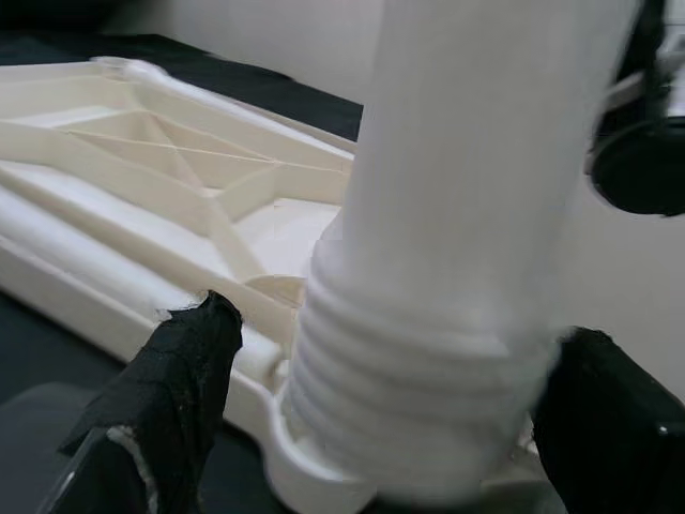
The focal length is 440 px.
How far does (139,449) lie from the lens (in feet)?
0.19

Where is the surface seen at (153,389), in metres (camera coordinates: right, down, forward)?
(-0.028, 0.019, 0.063)

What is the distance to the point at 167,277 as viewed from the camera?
25.1 centimetres

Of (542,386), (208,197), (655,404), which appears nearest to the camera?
(655,404)

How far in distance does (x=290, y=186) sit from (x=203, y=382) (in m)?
0.35

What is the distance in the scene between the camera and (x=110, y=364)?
226mm

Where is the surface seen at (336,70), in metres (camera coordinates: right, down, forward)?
(-0.018, -0.366, 0.857)

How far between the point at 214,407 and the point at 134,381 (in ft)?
0.07

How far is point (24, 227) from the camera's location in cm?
25.1

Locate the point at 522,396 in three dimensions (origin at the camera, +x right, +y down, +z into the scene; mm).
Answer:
(29, 23, 70)

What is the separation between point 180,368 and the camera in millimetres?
70

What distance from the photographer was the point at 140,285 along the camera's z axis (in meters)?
0.23

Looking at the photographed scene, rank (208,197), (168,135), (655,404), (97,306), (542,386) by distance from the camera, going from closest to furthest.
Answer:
1. (655,404)
2. (542,386)
3. (97,306)
4. (208,197)
5. (168,135)

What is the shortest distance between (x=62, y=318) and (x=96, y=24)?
823 mm

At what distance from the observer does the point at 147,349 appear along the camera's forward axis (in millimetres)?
73

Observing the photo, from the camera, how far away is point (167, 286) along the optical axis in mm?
242

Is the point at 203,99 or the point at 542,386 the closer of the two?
the point at 542,386

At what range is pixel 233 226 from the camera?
0.34 metres

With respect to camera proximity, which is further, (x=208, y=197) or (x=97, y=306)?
(x=208, y=197)

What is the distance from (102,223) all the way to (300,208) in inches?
6.89

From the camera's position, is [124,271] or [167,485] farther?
[124,271]

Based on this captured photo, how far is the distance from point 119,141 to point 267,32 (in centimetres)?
60.7

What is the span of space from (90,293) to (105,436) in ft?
0.64
